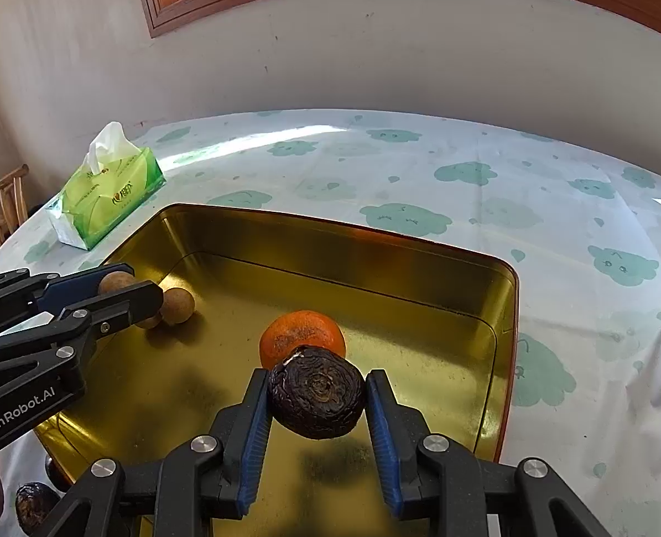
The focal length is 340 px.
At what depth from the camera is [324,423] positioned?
99 mm

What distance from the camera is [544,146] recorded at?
357 millimetres

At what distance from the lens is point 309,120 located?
1.528ft

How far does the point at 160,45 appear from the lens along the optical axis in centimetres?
65.0

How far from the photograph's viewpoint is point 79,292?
5.65 inches

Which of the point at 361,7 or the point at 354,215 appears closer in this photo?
the point at 354,215

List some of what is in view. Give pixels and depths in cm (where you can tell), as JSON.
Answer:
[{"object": "orange", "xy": [302, 337]}, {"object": "wrinkled dark fruit", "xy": [317, 392], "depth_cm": 10.4}]

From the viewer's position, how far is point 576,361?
0.154m

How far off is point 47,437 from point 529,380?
252 millimetres

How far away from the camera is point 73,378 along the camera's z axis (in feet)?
0.279

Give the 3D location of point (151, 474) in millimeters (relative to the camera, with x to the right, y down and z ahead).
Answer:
(-44, 50, 64)

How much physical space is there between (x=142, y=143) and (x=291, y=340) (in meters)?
0.603

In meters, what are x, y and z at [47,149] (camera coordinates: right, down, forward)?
(-1.539, -0.698, 1.303)

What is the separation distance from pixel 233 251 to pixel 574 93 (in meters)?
0.546

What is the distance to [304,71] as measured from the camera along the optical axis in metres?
0.582

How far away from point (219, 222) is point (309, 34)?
502 millimetres

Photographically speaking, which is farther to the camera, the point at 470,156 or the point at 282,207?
the point at 470,156

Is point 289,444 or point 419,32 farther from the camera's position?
point 419,32
